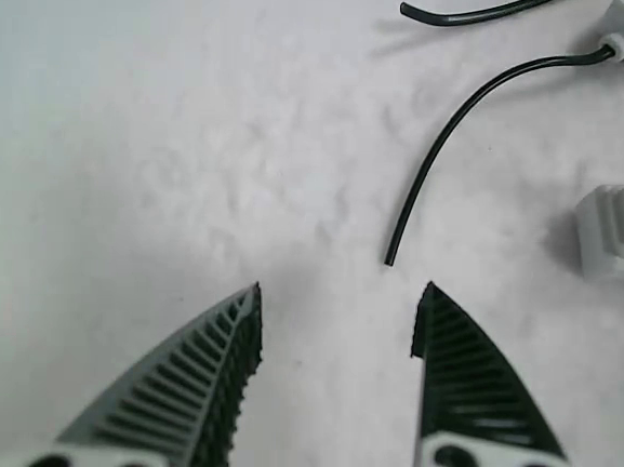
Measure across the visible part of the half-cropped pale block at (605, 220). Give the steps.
Real span ≈ 2.8 cm
Edge pixels: (605, 185), (605, 278)
Apparent span = 278 - 185 = 93 px
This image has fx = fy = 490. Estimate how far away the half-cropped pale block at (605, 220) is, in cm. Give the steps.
Depth = focal length × real span / apparent span = 490 × 2.8 / 93 = 14.8 cm
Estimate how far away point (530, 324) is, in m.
0.154
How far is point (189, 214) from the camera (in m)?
0.182
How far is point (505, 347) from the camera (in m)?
0.153
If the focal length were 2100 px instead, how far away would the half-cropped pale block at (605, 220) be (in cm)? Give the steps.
Depth = focal length × real span / apparent span = 2100 × 2.8 / 93 = 63.2 cm
